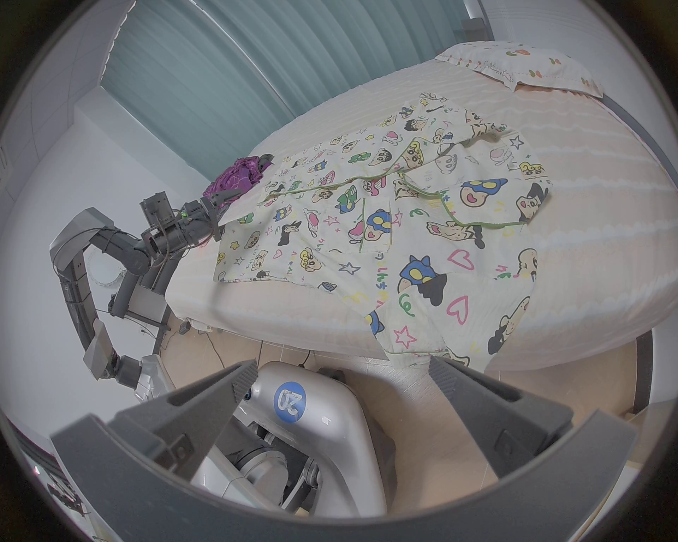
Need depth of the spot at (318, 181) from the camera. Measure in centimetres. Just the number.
36.4

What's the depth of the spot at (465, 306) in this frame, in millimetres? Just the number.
131

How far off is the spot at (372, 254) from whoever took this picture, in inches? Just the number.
8.4

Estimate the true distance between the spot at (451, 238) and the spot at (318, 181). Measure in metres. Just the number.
0.299

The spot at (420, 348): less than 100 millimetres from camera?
no

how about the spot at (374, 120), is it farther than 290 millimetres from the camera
yes

